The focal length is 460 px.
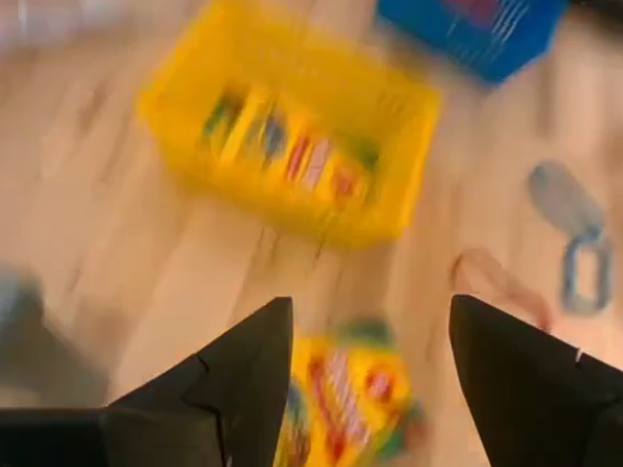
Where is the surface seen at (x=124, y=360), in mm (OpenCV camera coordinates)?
(-93, 64, 231)

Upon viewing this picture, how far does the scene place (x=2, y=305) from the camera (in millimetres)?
227

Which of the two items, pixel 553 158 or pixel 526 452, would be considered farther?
pixel 553 158

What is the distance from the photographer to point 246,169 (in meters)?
0.25

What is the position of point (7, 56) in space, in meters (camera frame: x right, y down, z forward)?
(-0.184, -0.107, 0.285)

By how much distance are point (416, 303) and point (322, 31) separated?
0.23m

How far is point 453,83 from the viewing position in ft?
1.27

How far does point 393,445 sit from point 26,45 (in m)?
0.32

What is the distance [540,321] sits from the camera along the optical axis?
1.008 feet

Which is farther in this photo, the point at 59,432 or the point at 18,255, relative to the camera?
the point at 18,255

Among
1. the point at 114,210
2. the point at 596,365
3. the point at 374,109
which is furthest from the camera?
the point at 374,109

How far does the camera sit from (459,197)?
1.100 feet

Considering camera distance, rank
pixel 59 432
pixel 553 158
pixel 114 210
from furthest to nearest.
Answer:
pixel 553 158 → pixel 114 210 → pixel 59 432

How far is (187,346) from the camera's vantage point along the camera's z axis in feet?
0.79

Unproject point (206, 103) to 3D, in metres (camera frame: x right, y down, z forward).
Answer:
(-0.067, -0.083, 0.297)

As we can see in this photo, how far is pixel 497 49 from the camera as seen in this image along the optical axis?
0.37 m

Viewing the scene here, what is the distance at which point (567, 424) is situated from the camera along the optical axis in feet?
0.20

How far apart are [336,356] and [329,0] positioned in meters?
0.30

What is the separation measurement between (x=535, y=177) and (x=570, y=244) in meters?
0.06

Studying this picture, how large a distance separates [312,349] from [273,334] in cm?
17.0

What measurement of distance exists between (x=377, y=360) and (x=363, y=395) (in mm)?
21

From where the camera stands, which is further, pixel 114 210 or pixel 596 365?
pixel 114 210

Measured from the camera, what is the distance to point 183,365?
0.07 meters
